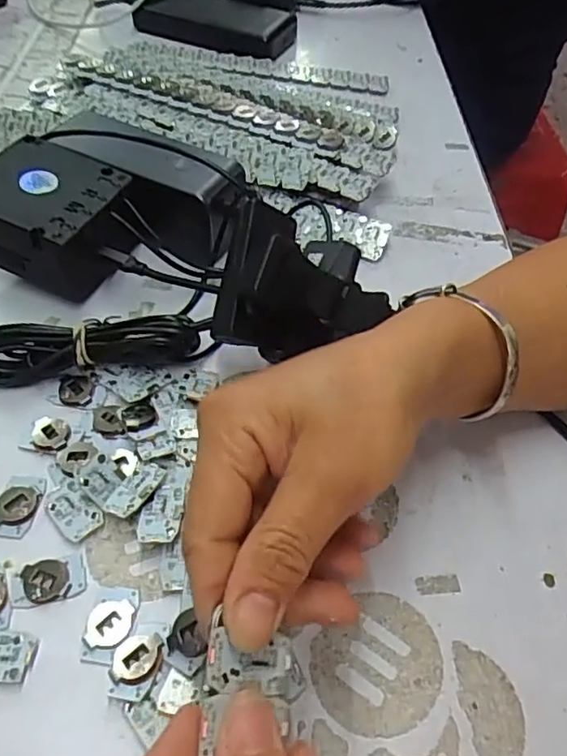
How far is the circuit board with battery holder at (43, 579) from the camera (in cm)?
25.5
